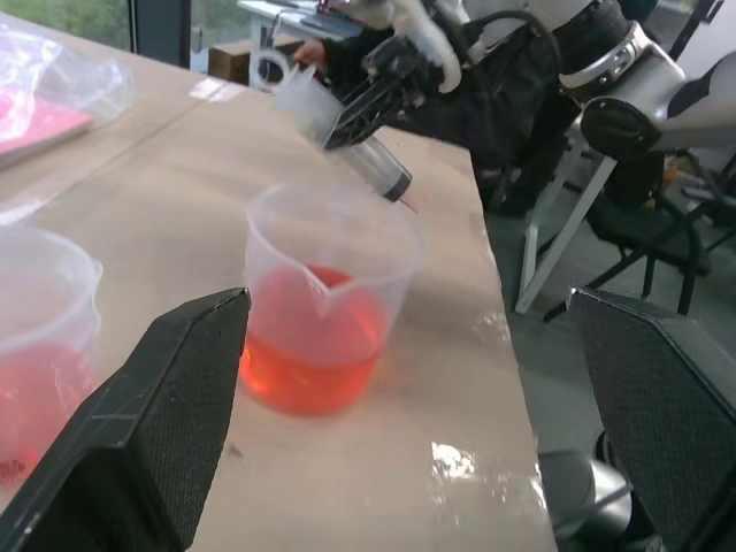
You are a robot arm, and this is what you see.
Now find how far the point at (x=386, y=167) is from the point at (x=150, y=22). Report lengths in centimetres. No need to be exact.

100 cm

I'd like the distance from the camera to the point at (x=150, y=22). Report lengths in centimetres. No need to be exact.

102 cm

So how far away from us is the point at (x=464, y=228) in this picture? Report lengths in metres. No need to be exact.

0.46 m

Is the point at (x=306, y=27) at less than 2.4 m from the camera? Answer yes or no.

Yes

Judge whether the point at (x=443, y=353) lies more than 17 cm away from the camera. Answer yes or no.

Yes

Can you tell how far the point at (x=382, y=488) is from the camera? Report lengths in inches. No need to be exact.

9 in

